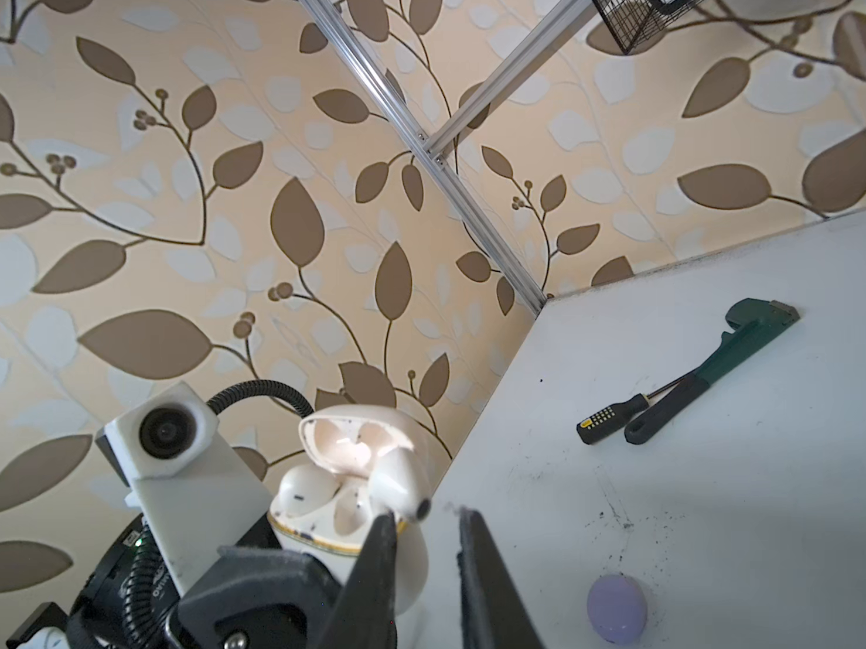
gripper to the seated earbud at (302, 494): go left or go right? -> Left
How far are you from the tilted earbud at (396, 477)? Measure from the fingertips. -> 1.7cm
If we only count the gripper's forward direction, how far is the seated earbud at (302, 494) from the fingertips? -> 2.3cm
